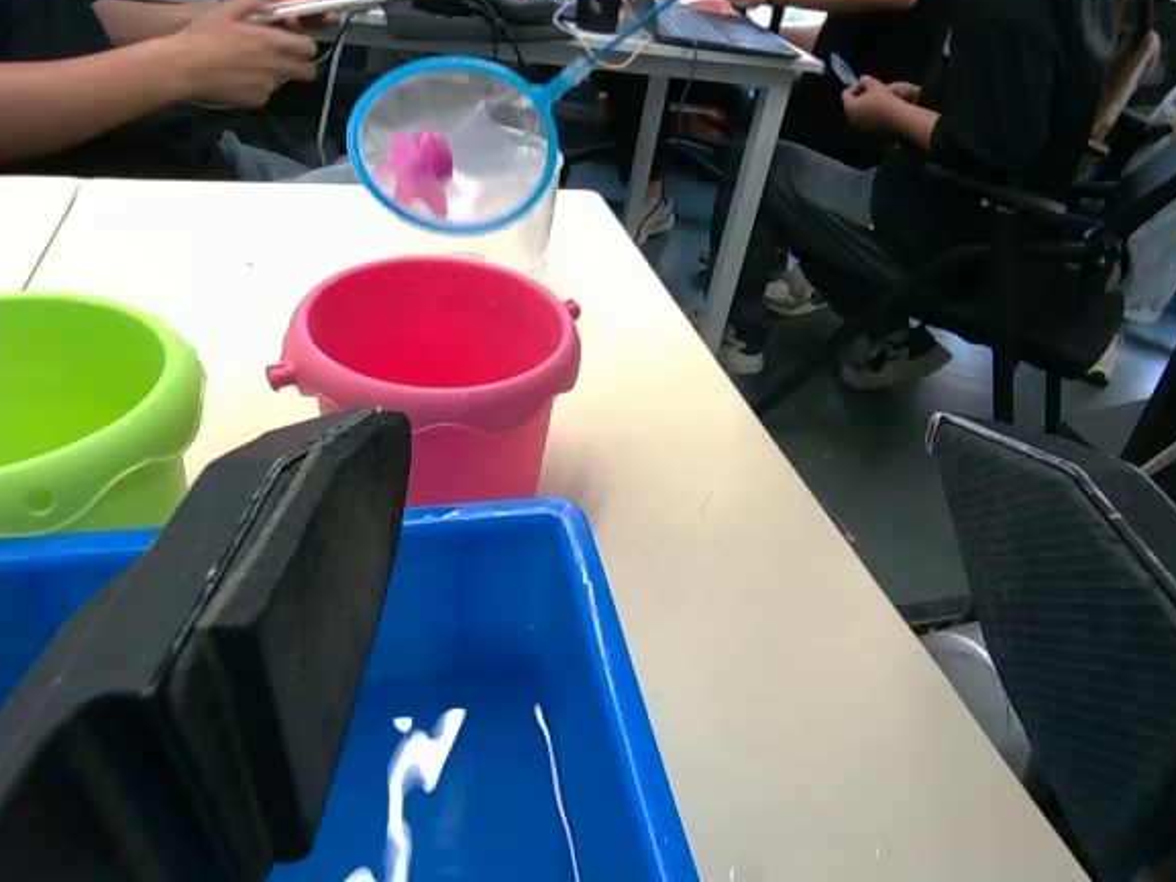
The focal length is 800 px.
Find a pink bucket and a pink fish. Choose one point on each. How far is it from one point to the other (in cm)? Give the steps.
Pink bucket: pixel (500, 331), depth: about 32.4 cm
Pink fish: pixel (418, 163), depth: about 32.3 cm
Gap in the image plane: about 7.6 cm
Depth gap = 32.4 - 32.3 = 0.1 cm
Straight-line distance = sqrt(gap in the image plane^2 + depth gap^2) = sqrt(7.6^2 + 0.1^2) = 7.6 cm
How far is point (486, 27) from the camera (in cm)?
103.5
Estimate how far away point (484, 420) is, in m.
0.261
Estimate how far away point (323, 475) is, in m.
0.069
